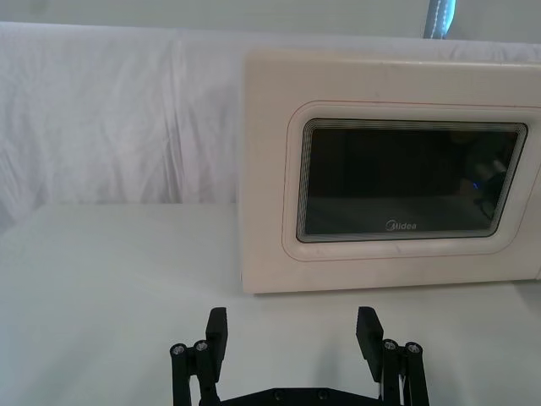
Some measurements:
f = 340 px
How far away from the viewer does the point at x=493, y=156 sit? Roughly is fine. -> 334 millimeters
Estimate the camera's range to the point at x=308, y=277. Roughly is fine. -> 364 millimeters
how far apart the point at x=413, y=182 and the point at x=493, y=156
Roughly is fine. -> 84 millimeters
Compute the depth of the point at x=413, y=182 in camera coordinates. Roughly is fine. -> 336 millimeters
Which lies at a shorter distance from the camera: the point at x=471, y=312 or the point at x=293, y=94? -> the point at x=293, y=94
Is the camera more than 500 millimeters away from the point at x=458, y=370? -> no
